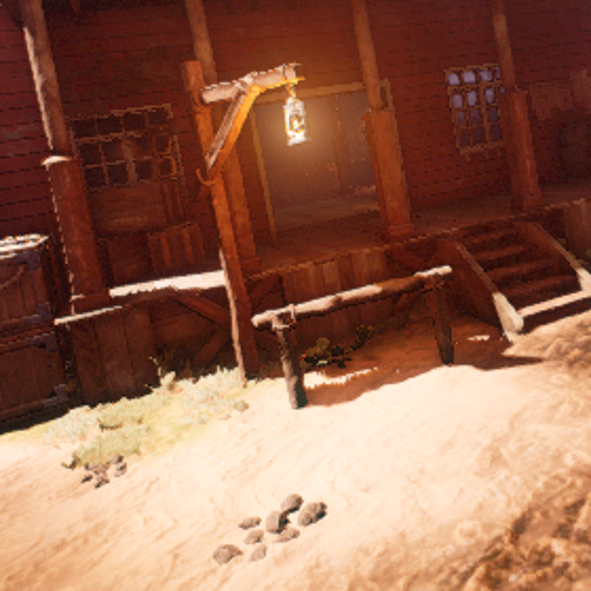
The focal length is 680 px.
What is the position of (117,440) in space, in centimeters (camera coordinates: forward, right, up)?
(649, -143, -116)

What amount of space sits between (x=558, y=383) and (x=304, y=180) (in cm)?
1532

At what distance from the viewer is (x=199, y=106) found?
6.98 meters

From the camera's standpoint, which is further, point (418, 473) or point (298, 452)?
point (298, 452)

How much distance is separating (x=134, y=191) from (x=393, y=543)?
21.8 ft

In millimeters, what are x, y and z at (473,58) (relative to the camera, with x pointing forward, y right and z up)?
(11300, 3180, 4259)

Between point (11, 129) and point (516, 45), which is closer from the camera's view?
point (11, 129)

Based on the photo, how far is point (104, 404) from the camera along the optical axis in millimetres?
8027

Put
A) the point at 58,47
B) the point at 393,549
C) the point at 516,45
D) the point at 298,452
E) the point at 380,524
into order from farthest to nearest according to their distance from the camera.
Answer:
1. the point at 516,45
2. the point at 58,47
3. the point at 298,452
4. the point at 380,524
5. the point at 393,549

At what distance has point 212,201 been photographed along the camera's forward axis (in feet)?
23.7

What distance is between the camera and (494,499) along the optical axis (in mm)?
4229

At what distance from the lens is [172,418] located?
7.03 m

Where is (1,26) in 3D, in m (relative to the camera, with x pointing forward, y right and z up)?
(9.84, -3.96, 3.77)

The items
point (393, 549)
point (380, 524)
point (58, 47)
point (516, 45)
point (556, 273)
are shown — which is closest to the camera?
point (393, 549)

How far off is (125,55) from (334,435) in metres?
7.08

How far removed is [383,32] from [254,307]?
18.3ft

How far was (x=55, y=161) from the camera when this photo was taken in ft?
25.0

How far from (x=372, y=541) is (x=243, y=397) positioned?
3156mm

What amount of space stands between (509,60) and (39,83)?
18.8 feet

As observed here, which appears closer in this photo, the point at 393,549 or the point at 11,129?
the point at 393,549

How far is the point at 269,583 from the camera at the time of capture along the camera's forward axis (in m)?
4.09

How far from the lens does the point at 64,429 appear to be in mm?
7337

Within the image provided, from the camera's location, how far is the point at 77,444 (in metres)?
6.95
